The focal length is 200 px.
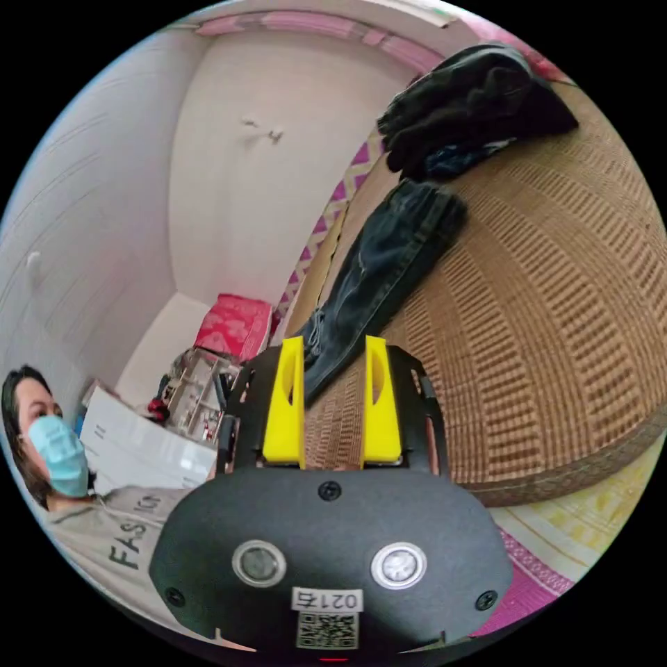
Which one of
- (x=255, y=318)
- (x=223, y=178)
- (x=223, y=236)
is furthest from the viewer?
(x=255, y=318)

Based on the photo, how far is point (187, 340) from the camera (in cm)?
339.3

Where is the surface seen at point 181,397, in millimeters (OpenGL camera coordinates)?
(-2863, -1042, -2919)

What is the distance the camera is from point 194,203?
203.8 cm

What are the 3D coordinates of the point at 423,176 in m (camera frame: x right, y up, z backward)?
(0.211, 0.398, -0.355)

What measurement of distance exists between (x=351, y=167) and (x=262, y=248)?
1727mm

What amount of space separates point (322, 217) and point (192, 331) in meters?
3.378

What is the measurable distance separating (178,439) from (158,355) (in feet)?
6.099

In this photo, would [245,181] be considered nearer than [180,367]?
Yes

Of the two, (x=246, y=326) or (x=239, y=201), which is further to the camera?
(x=246, y=326)

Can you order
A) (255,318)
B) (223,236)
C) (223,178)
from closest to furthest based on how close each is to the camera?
(223,178) < (223,236) < (255,318)

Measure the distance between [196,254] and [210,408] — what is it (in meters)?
2.796

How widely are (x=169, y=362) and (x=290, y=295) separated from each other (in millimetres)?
2755

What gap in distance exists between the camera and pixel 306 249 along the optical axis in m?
2.668

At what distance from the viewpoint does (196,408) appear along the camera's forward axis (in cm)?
290.7

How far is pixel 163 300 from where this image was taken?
10.759ft

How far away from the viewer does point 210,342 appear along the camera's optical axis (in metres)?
3.206

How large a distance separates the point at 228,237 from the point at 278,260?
0.893 meters

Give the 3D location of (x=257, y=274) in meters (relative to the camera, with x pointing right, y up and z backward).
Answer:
(-1.361, 1.149, -3.143)

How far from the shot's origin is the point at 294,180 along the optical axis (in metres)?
1.878

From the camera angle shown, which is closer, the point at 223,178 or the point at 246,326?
the point at 223,178

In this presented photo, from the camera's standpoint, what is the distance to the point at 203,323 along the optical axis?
325.8 centimetres

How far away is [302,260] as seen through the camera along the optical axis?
9.254 ft
